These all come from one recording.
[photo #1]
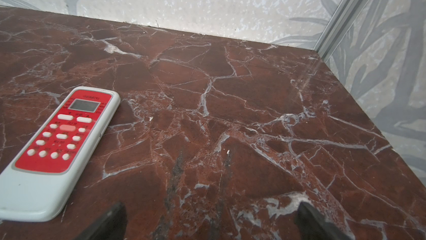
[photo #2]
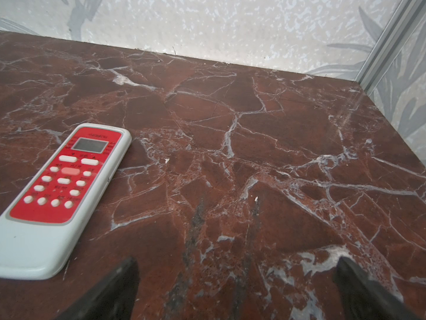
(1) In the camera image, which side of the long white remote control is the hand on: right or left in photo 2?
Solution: right
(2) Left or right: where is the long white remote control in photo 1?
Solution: left
